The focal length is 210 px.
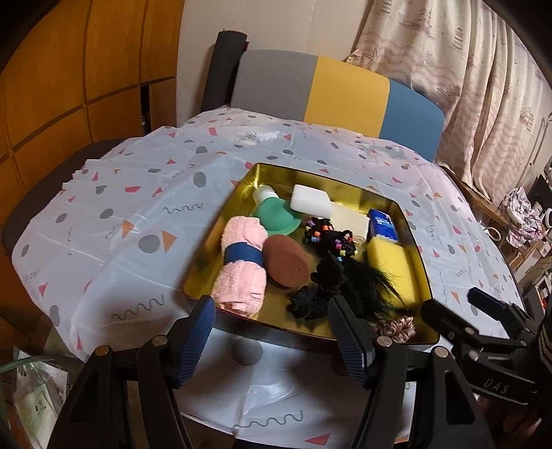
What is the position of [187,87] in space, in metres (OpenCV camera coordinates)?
(-0.568, -1.041, 1.079)

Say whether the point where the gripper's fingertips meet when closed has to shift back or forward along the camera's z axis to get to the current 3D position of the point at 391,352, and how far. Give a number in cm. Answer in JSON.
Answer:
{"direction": "back", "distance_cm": 6.7}

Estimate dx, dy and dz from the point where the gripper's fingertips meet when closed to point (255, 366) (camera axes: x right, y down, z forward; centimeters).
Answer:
(-1.5, 8.7, 5.0)

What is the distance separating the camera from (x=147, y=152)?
44.6cm

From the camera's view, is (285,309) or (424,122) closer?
(285,309)

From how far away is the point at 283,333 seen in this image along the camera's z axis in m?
0.165

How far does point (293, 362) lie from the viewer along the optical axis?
188 mm

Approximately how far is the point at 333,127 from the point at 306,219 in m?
0.828

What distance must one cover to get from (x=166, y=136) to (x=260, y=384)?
63.0cm

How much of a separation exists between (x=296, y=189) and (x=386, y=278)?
184mm

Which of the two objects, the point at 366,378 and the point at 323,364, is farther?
the point at 323,364

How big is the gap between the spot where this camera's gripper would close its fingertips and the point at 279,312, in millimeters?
107

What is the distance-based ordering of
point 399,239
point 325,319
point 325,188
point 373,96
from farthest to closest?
point 373,96 → point 325,188 → point 399,239 → point 325,319

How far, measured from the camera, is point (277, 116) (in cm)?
91.0

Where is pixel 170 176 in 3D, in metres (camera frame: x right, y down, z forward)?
(-0.205, -0.132, 0.383)

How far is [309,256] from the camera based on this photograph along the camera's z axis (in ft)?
0.943

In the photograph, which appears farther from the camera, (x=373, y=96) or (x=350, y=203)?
(x=373, y=96)

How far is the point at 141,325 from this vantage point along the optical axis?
18.7cm

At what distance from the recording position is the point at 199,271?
214 millimetres

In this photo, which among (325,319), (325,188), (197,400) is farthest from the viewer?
(325,188)

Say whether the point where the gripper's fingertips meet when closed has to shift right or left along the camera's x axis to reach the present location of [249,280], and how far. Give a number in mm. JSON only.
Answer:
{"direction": "left", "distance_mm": 21}

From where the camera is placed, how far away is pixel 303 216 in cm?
30.3

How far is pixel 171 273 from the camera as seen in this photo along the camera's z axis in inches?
9.39

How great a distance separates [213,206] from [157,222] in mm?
99

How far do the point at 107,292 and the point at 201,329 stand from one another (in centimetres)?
19.7

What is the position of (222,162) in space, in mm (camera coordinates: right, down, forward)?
(-103, -165, 413)

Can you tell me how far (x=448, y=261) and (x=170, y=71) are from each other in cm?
163.5
